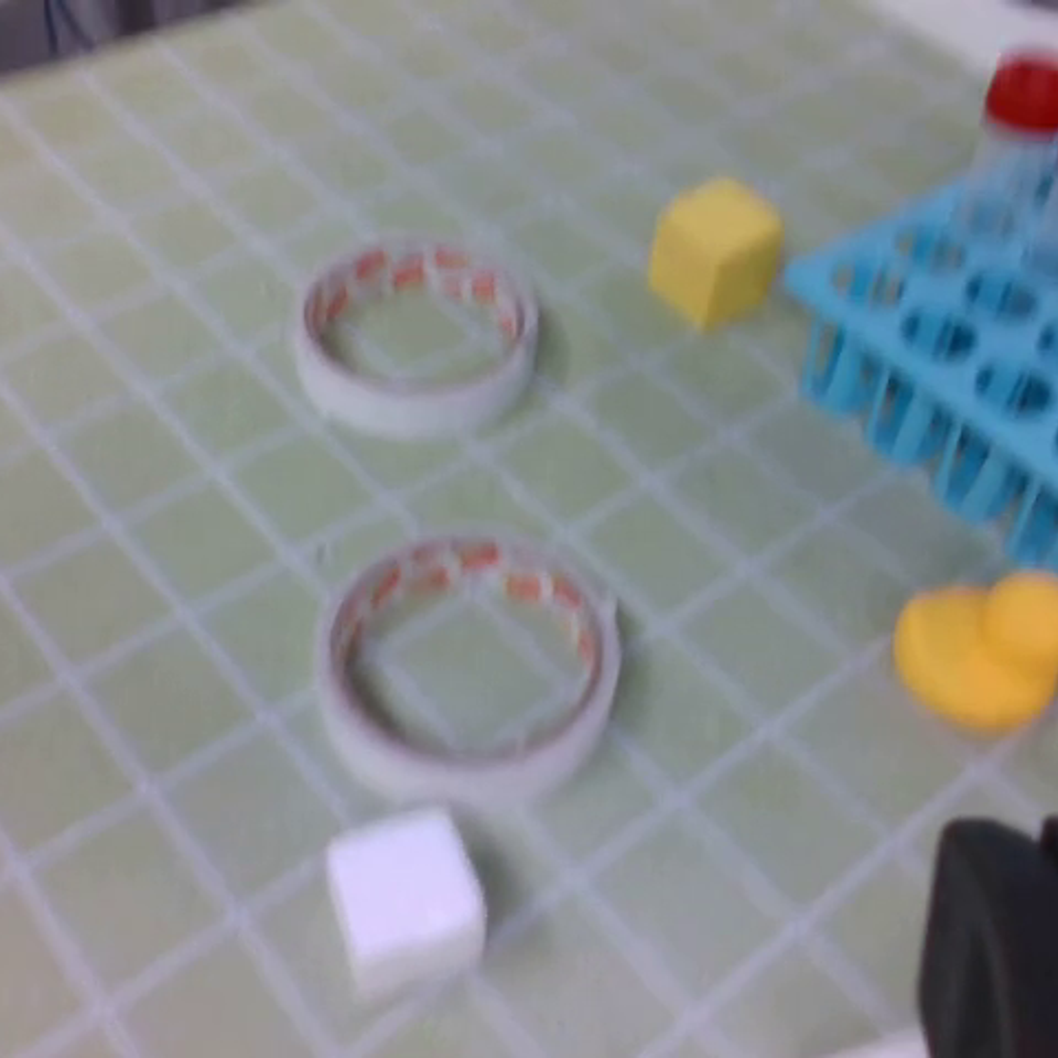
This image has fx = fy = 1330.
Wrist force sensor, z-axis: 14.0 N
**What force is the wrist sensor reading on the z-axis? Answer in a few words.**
14.0 N

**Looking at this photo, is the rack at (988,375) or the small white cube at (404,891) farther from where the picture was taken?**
the rack

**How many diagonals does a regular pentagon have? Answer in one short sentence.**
A regular pentagon has five diagonals.

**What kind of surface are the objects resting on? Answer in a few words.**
A pale green surface with a light grid

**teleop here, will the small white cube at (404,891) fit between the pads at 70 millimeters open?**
yes

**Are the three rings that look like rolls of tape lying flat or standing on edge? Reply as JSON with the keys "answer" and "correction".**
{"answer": "lying flat", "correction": "There are two rings in view, not three."}

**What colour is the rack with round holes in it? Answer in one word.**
Blue

